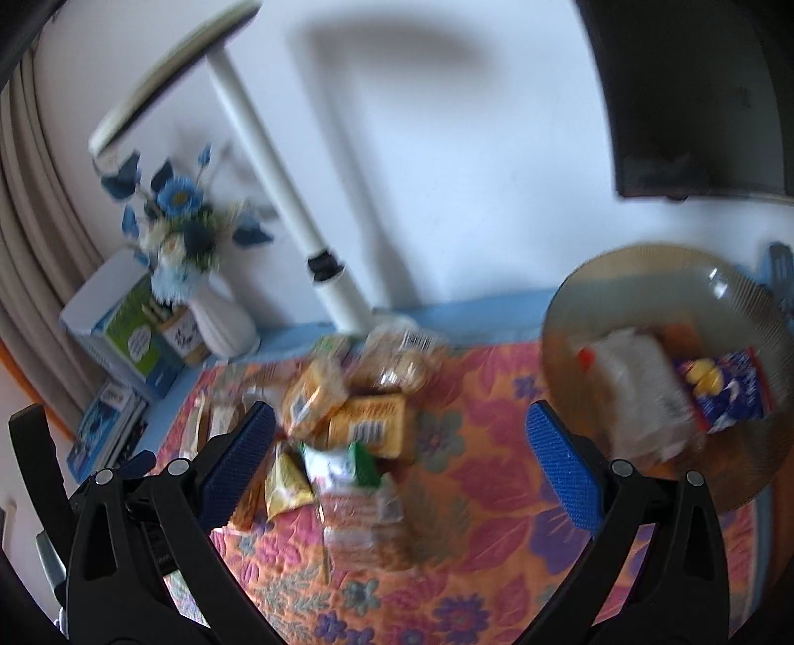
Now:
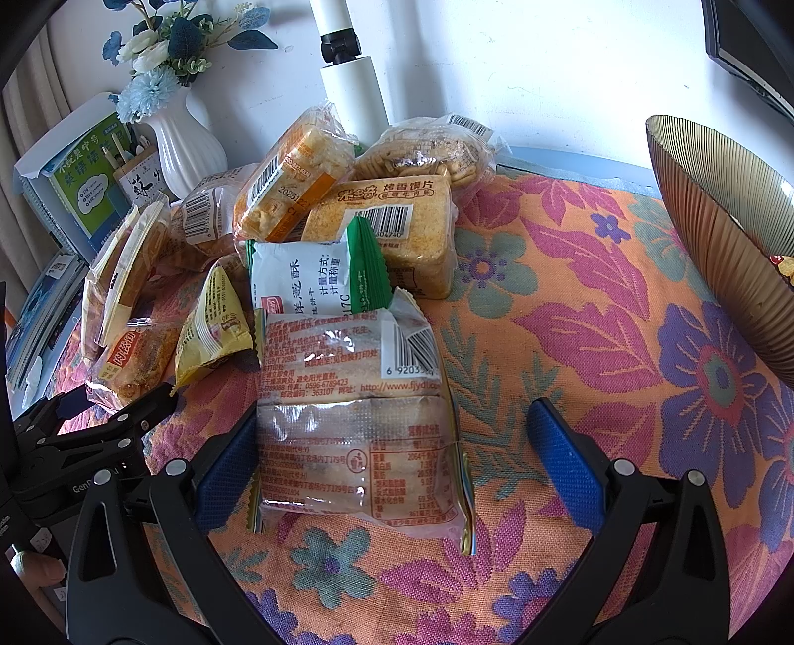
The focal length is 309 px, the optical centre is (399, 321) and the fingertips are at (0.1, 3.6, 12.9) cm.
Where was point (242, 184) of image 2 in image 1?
[282, 393]
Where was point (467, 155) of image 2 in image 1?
[417, 370]
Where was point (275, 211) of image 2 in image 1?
[309, 424]
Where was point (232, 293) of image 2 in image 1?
[297, 471]
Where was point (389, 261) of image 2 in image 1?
[376, 458]
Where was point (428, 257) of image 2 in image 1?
[395, 454]
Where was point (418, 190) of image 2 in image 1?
[387, 409]
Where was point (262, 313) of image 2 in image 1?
[316, 485]
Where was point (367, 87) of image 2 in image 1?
[349, 295]
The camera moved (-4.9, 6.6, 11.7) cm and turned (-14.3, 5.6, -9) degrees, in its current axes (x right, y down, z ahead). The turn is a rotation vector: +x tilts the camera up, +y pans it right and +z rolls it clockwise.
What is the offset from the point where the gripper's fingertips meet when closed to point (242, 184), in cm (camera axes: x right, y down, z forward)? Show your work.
Same point in image 1: (282, 393)
Lens distortion: too large to triangulate
Estimated depth ≈ 18.4 cm
Right of the camera ≈ -11.2 cm
Down from the camera ≈ -9.8 cm
From the fingertips = (right, down, depth) - fingertips = (-11.2, -9.8, 18.4) - (0.1, 3.6, 12.9) = (-11.3, -13.4, 5.5) cm
Between the fingers? no
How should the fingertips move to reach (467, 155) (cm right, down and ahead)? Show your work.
Same point in image 1: (417, 370)
Lens distortion: too large to triangulate
Estimated depth ≈ 14.6 cm
Right of the camera ≈ 3.7 cm
Down from the camera ≈ -9.0 cm
From the fingertips = (right, down, depth) - fingertips = (3.7, -9.0, 14.6) - (0.1, 3.6, 12.9) = (3.6, -12.6, 1.7) cm
Between the fingers? no
